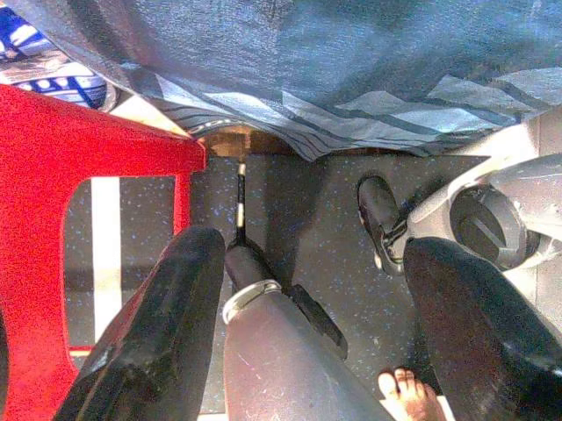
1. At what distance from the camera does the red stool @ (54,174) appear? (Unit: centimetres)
25.2 cm
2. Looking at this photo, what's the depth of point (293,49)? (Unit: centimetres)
25.0 cm
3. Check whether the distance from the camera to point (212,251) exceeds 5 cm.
yep
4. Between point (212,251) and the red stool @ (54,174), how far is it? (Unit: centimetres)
22.6 cm
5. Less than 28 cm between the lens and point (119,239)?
nope
